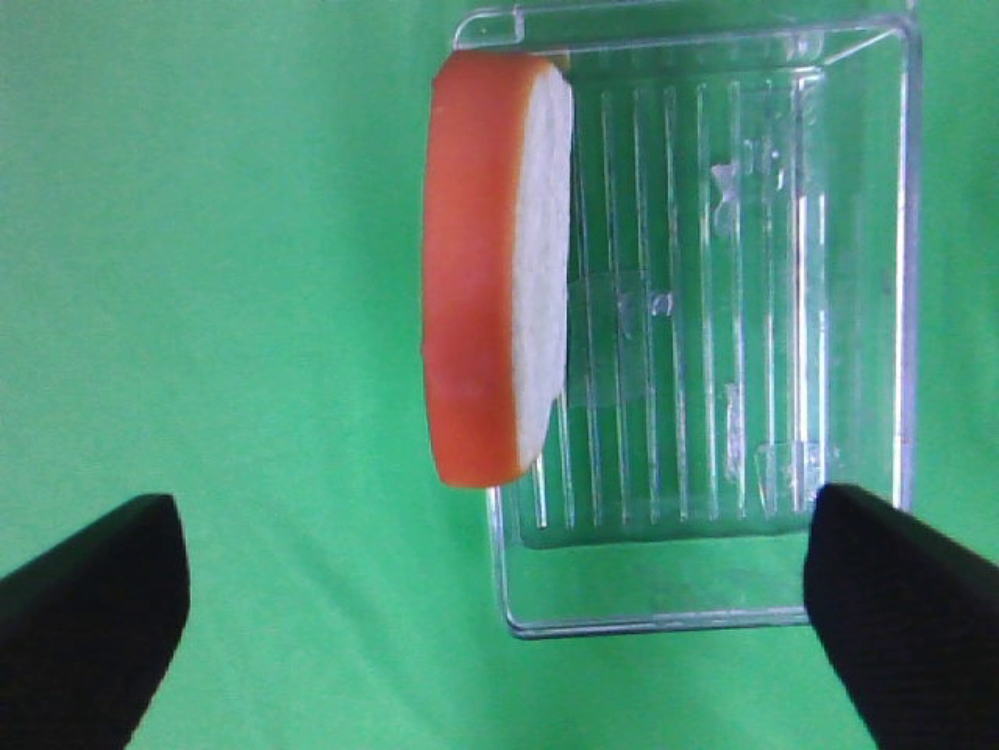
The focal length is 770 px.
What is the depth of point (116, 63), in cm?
26.4
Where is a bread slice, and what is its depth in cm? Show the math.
Location: (501, 113)
Edge pixels: (489, 485), (501, 56)
Apparent span = sqrt((501 - 489)**2 + (485 - 56)**2) = 429 px
Real span ~ 8.3 cm
Distance = focal length * real span / apparent span = 770 * 8.3 / 429 = 14.9 cm
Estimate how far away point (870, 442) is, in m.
0.29
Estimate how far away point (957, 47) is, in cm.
26.1
